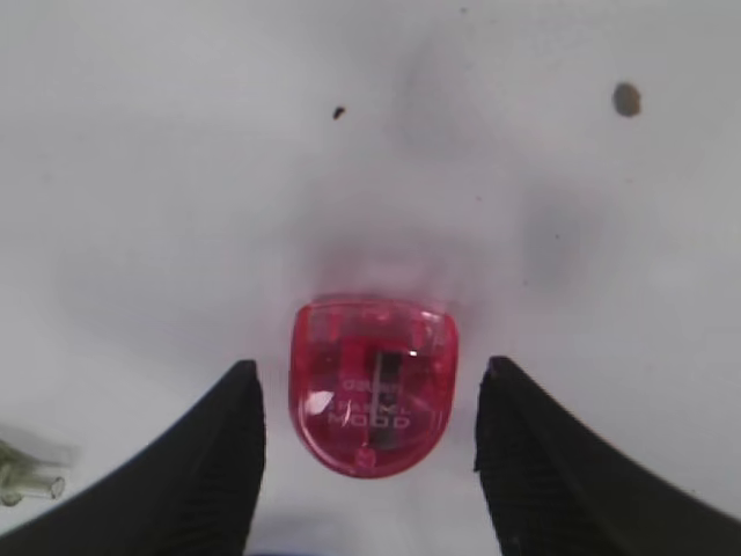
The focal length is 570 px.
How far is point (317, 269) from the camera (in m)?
0.131
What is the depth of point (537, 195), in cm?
12.4
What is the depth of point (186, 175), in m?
0.124
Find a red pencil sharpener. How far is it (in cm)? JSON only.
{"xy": [373, 385], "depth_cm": 12.1}
